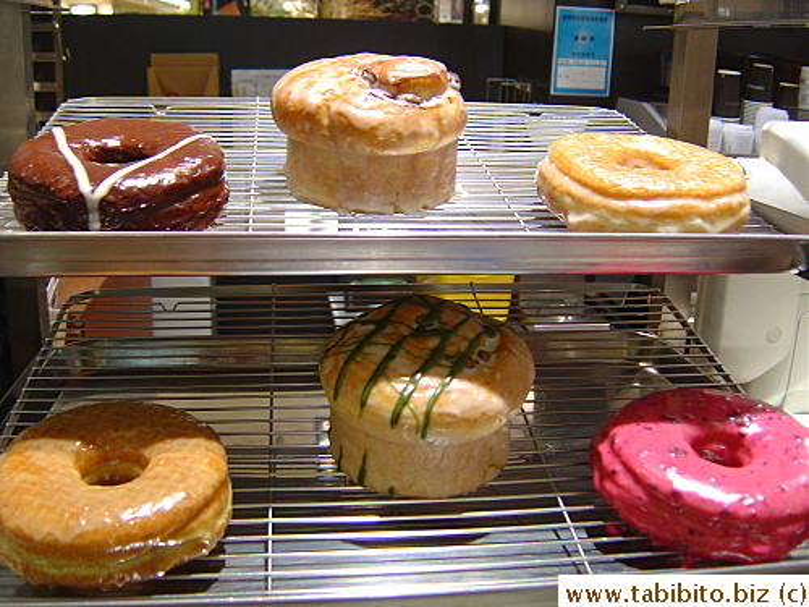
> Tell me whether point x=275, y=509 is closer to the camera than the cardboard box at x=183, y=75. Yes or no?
Yes
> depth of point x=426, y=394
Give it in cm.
119 cm
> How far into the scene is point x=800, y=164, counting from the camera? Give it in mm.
1368 mm
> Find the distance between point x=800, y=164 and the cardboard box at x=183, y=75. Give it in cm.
126 cm
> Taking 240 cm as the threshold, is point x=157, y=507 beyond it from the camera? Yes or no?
No
